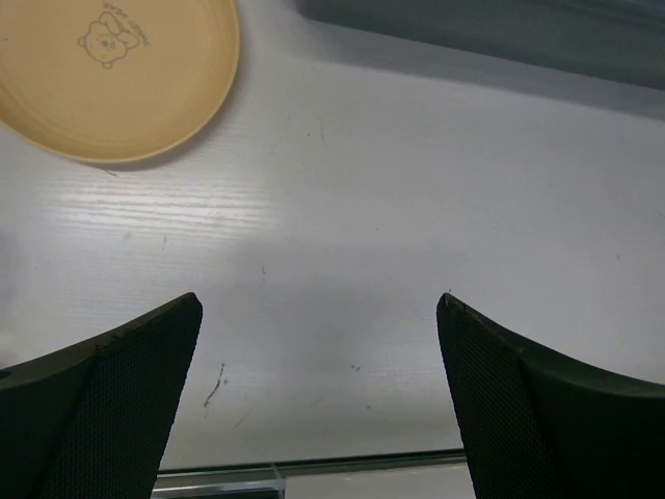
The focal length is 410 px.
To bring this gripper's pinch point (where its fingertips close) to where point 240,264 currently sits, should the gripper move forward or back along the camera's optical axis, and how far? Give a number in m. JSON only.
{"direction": "forward", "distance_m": 0.195}

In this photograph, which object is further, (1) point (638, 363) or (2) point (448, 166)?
(1) point (638, 363)

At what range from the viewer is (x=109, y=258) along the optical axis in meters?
0.322

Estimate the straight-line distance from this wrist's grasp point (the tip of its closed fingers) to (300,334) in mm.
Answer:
217

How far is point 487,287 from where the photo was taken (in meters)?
0.396

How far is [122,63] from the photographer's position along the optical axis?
0.314 m

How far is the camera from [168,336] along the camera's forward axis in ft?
0.392

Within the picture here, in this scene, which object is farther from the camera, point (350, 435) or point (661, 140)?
point (661, 140)

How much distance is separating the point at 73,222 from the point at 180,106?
0.405 ft

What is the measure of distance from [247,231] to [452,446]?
285 millimetres

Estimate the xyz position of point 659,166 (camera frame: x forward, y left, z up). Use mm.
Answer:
(435, -352, 93)

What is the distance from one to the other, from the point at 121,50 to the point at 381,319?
12.14 inches

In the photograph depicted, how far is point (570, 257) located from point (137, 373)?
1.415ft

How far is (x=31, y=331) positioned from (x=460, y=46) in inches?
16.87

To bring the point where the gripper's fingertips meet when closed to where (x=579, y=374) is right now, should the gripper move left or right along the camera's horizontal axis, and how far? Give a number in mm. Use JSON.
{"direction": "right", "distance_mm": 52}

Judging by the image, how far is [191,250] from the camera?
1.101 feet

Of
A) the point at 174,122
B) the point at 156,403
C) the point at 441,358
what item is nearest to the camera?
the point at 156,403

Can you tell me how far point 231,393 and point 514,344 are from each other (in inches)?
11.84

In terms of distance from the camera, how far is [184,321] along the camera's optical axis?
0.133 m

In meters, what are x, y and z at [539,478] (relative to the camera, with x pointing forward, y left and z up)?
(0.075, -0.039, -0.042)

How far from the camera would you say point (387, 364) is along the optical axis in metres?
0.378

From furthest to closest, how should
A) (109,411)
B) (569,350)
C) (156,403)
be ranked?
(569,350) > (156,403) > (109,411)

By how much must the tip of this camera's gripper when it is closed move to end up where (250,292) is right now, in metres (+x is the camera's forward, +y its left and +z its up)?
(0.198, 0.063, -0.017)

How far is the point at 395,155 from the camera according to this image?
369 millimetres

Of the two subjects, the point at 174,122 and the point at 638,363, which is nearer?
the point at 174,122

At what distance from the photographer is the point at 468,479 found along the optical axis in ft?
1.298

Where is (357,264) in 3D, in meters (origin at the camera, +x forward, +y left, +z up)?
(0.367, -0.023, -0.010)
